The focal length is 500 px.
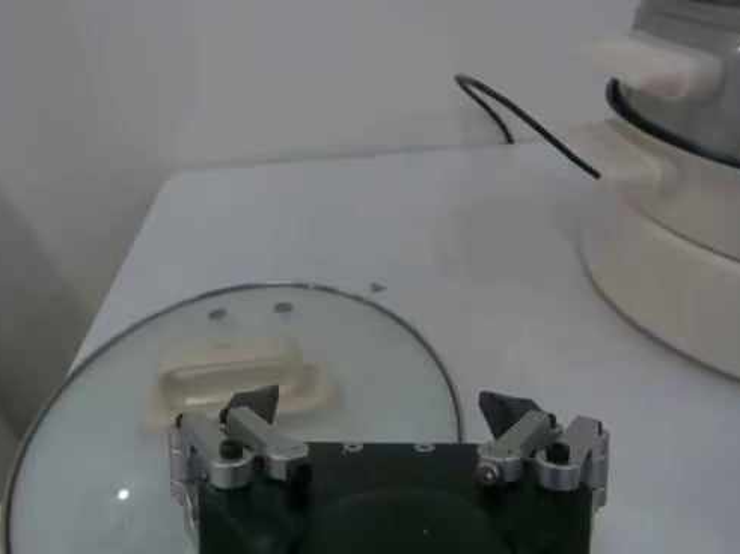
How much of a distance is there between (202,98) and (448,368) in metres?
0.425

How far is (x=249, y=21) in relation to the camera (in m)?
0.525

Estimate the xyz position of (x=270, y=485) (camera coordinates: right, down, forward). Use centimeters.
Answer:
(-2.9, 6.1, 14.3)

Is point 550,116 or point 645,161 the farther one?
point 550,116

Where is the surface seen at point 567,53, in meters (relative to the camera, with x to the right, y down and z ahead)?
(0.228, -0.258, 0.578)

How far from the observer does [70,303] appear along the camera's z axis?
2.343 feet

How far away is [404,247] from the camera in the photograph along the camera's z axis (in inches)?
18.65

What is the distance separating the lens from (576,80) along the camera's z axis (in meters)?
0.598

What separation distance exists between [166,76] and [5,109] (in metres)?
0.191

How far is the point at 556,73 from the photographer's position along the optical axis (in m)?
0.591

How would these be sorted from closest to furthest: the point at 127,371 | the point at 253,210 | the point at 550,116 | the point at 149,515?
the point at 149,515
the point at 127,371
the point at 253,210
the point at 550,116

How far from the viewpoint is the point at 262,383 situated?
0.987ft

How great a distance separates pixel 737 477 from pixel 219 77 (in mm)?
577

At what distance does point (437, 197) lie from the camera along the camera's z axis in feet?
1.771

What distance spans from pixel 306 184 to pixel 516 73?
27.8cm

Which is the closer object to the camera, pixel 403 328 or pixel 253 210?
pixel 403 328

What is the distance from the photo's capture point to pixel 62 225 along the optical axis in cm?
63.9
